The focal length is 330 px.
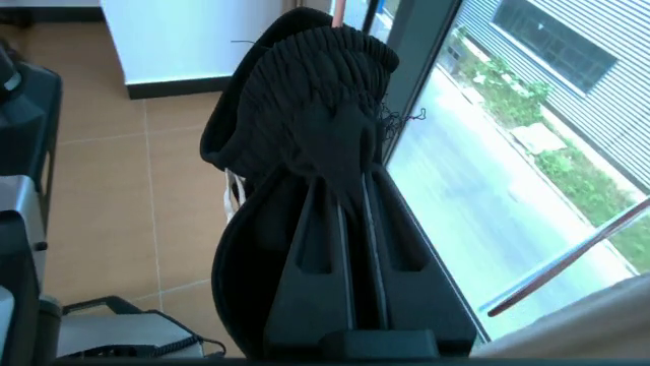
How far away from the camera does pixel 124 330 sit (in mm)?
876

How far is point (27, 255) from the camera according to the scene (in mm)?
355

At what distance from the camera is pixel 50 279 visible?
118.2 cm

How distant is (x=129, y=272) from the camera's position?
1.263 m

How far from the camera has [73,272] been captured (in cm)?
122.4

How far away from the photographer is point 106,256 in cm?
128.9

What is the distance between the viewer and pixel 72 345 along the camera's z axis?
83.2cm

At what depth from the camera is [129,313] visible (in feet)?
3.051
